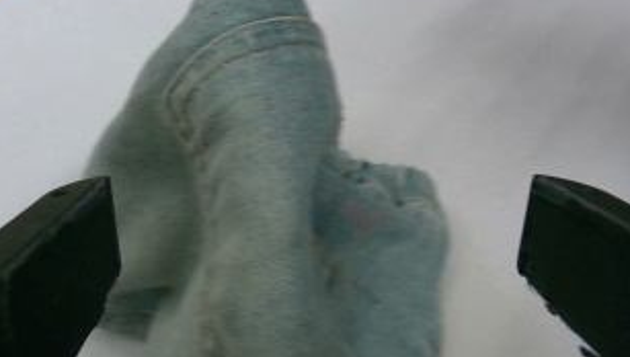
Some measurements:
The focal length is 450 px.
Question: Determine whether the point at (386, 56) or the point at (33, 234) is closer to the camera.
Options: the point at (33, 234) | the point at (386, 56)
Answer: the point at (33, 234)

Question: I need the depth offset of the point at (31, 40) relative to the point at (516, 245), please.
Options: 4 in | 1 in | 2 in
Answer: 2 in

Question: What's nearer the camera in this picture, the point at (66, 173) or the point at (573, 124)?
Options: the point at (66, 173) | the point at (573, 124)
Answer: the point at (66, 173)

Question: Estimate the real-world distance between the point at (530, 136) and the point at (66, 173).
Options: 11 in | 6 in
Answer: 11 in

